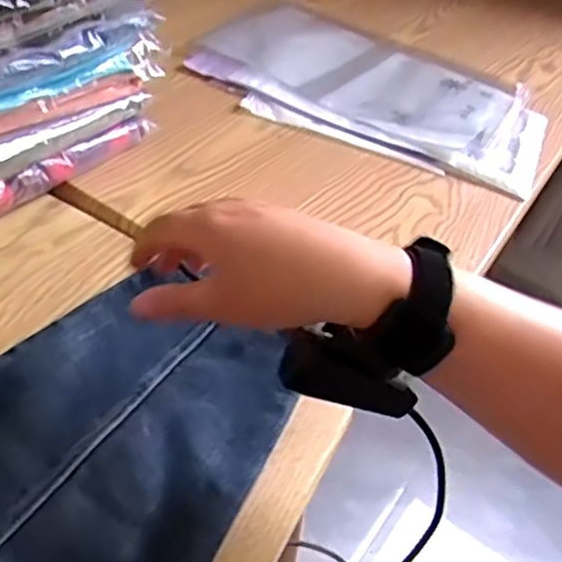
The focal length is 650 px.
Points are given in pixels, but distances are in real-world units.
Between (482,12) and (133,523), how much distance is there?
100.0 cm

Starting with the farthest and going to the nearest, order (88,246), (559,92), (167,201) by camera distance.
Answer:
1. (559,92)
2. (167,201)
3. (88,246)

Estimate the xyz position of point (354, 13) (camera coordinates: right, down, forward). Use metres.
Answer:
(0.115, -0.418, 1.006)

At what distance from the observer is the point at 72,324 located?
430 mm

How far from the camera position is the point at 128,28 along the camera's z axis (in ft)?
1.711

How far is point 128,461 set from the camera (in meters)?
0.377

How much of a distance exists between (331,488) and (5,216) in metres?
0.857

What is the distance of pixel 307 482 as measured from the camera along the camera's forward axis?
0.397 metres

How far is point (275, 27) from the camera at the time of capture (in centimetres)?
87.1

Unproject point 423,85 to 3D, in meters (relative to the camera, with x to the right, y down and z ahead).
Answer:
(0.180, -0.248, 0.821)

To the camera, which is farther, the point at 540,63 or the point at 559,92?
the point at 540,63

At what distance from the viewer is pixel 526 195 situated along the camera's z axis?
0.691m

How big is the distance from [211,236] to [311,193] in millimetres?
306

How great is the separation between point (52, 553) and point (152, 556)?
0.049m

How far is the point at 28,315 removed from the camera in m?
0.449

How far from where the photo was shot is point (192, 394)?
16.68 inches

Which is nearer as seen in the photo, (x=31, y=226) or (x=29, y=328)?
(x=29, y=328)

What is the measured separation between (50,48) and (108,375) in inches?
9.49

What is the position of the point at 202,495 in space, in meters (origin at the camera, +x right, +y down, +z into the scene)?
(-0.044, 0.119, 0.366)

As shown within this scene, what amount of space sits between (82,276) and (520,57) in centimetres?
86.2

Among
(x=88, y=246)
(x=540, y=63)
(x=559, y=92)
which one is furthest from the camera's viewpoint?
(x=540, y=63)

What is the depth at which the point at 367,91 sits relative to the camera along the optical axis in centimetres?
79.9

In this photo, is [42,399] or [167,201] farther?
[167,201]
